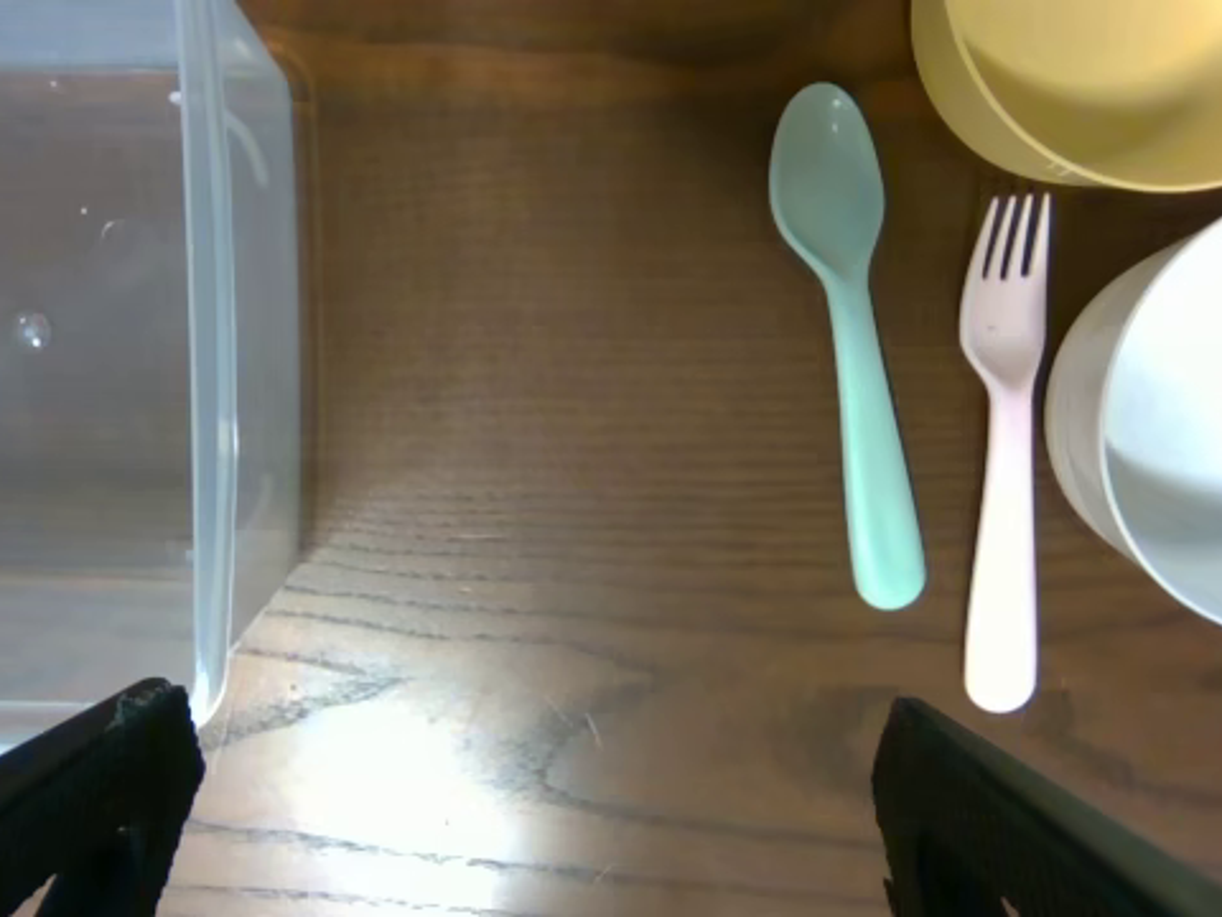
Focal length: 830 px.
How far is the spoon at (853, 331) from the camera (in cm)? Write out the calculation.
Real size ~ 16.1 cm
Edges: (805, 89), (908, 604)
Size in the image = sqrt((908 - 805)**2 + (604 - 89)**2) = 525 px
Distance = focal length * real size / size in the image = 830 * 16.1 / 525 = 25.5 cm
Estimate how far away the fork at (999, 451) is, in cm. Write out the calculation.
Real size ~ 16.1 cm
Edges: (991, 711), (1007, 200)
Size in the image = sqrt((1007 - 991)**2 + (711 - 200)**2) = 511 px
Distance = focal length * real size / size in the image = 830 * 16.1 / 511 = 26.2 cm
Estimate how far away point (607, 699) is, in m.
0.273
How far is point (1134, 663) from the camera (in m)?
0.266
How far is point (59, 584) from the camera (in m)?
0.272
